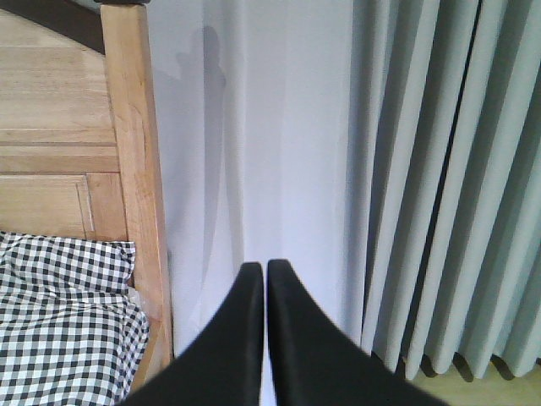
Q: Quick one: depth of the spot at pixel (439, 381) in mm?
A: 1274 mm.
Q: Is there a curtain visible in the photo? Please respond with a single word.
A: Yes
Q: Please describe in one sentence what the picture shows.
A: The picture shows a wooden post and panel beside black-and-white checked fabric, with a pale wall and long curtains behind and a dark gripper in the foreground.
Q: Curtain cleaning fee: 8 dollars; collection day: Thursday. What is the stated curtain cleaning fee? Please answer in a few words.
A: 8 dollars
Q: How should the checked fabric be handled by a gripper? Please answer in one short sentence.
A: Pinch a loose fold of the fabric gently and lift it slowly.
